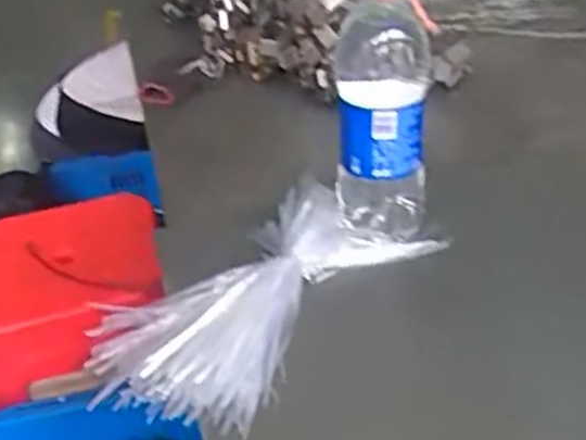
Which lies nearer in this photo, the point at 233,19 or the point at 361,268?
the point at 361,268

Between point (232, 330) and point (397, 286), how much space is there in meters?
0.229

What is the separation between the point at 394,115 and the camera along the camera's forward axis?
2.835 feet

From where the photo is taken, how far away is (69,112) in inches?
91.15

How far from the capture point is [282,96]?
1.377 meters

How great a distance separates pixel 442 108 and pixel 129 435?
2.169 feet

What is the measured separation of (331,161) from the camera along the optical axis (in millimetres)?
1217

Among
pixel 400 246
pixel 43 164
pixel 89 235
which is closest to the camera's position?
pixel 400 246

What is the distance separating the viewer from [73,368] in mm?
1141

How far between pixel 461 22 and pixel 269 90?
48.2 cm

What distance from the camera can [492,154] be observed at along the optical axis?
1139mm

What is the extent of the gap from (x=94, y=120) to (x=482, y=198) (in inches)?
56.40

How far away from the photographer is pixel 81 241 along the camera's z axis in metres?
1.251

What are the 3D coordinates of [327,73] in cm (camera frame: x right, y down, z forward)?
(5.5, -23.4, 127.8)

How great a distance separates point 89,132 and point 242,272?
1452 millimetres

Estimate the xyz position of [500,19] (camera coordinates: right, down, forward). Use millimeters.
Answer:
(416, -403, 1576)

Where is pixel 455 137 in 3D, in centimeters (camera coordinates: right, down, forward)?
(24.4, -12.4, 119.1)

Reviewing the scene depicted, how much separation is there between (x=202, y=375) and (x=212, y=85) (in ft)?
2.680

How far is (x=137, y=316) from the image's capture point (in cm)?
88.5

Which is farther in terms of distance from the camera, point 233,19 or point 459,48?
point 233,19

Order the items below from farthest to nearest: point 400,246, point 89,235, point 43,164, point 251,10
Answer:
point 43,164
point 251,10
point 89,235
point 400,246

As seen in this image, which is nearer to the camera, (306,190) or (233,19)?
(306,190)

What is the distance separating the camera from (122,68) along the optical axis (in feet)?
7.972
